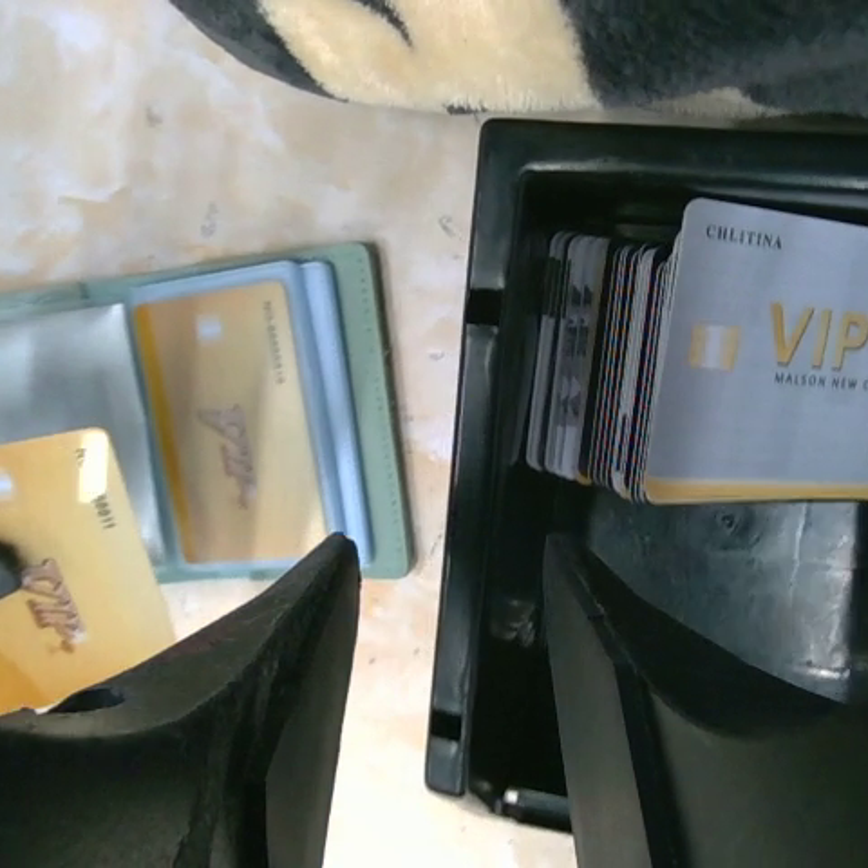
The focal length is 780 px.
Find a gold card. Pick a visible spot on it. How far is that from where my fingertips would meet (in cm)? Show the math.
Where the fingertips would meet: pixel (453, 547), depth ≈ 14.9 cm
Gold card: pixel (216, 335), depth ≈ 24.1 cm
Ahead = object depth - fingertip depth = 24.1 - 14.9 = 9.2 cm
Right of the fingertips ≈ -7.6 cm
Down from the fingertips ≈ -5.2 cm
Total distance = sqrt(ahead^2 + right^2 + down^2) = sqrt(9.2^2 + (-7.6)^2 + (-5.2)^2) = 13.0 cm
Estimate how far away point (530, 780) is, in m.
0.20
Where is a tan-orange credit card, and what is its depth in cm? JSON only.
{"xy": [35, 496], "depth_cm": 18.7}
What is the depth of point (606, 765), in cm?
8.5
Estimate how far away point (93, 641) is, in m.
0.21
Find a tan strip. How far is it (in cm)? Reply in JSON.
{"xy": [492, 53], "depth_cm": 12.5}
